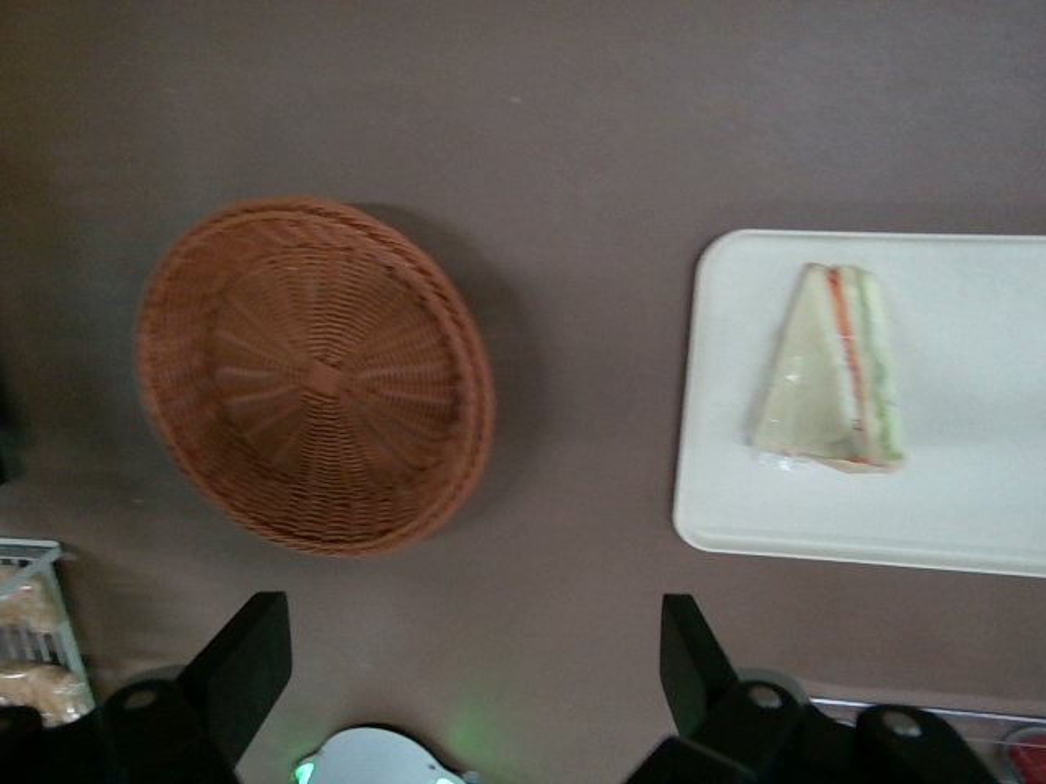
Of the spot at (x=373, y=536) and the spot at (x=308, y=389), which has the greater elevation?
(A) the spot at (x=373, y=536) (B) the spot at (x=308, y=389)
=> A
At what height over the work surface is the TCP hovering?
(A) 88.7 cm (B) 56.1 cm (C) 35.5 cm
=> C
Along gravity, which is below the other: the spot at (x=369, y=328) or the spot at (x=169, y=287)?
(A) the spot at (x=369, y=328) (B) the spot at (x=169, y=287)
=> A
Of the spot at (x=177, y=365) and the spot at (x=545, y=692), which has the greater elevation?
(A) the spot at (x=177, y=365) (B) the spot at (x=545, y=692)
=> A
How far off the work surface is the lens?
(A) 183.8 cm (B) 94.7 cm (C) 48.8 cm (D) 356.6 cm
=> C
